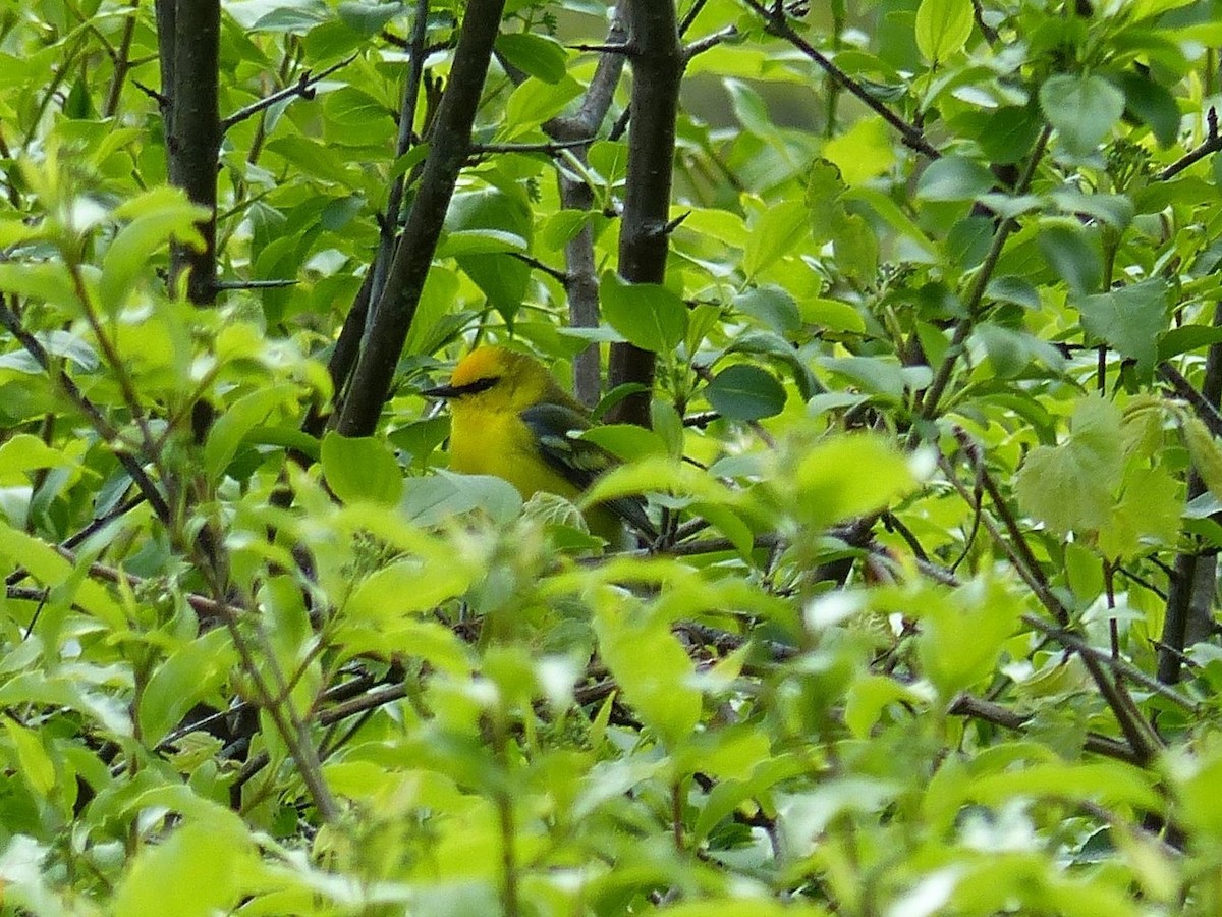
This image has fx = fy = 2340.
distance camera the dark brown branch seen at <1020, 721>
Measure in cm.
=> 105.7 cm
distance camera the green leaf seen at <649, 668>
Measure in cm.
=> 83.4 cm
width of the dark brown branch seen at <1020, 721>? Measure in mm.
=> 8 mm
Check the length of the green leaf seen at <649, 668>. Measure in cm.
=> 5.9 cm
